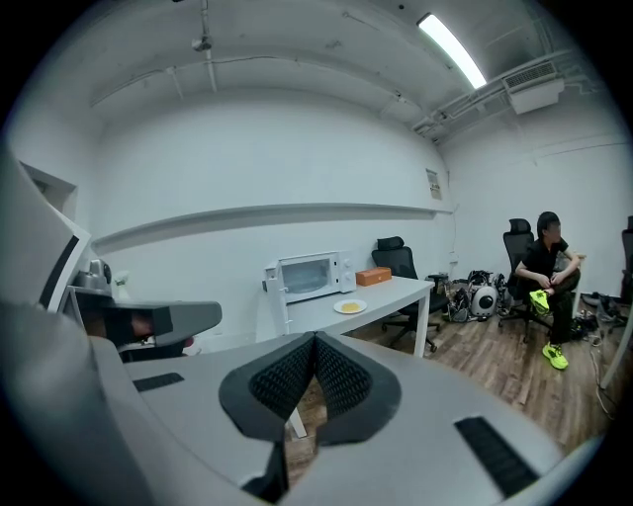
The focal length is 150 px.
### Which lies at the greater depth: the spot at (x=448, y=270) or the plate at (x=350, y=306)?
Probably the spot at (x=448, y=270).

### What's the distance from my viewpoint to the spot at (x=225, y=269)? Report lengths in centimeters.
It's roughly 127.4 cm from the lens.

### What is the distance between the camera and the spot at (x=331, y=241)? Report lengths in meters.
Around 1.631 m.

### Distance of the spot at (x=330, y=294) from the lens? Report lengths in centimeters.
About 89.7 cm.

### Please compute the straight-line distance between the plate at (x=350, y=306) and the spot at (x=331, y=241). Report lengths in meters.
About 1.043 m, straight-line.

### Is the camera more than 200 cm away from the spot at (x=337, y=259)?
No.

